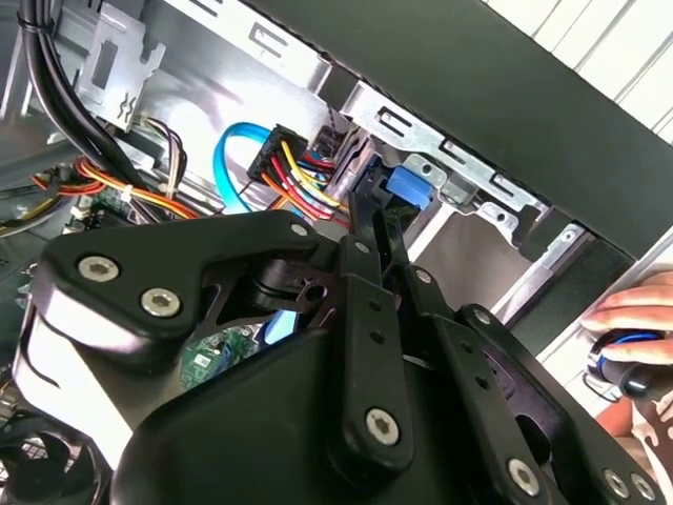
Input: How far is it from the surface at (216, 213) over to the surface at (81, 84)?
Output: 13 cm
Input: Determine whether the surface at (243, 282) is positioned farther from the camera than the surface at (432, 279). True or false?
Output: false
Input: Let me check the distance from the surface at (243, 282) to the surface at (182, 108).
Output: 24 cm
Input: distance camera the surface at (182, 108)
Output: 30 cm
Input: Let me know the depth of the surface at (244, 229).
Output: 10 cm
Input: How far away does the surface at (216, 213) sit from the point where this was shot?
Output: 33 cm
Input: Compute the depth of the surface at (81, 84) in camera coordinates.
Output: 24 cm
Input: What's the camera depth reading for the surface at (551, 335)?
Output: 17 cm
